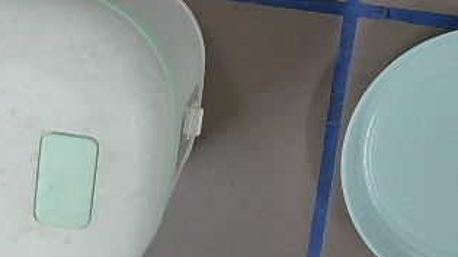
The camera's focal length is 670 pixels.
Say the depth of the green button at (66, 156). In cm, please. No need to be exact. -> Roughly 31 cm.
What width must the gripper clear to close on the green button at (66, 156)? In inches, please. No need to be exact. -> Roughly 1 in.
